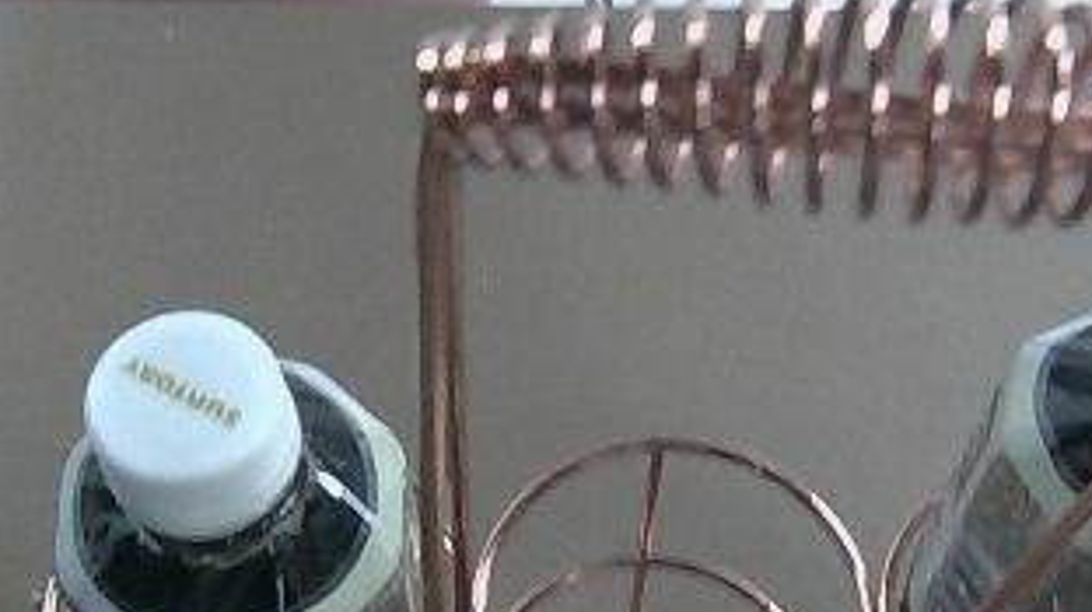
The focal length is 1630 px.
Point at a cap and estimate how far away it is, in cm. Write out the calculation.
Position in the image: (187, 403)
Edges: (143, 322), (244, 522)
Size in pixels = √((244 − 143)² + (522 − 322)²) = 224 px
Real size ≈ 3.4 cm
Distance from the camera = focal length × real size / size in pixels = 1630 × 3.4 / 224 = 24.7 cm
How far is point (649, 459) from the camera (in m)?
0.49
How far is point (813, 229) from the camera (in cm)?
54.2
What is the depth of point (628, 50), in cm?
14.0
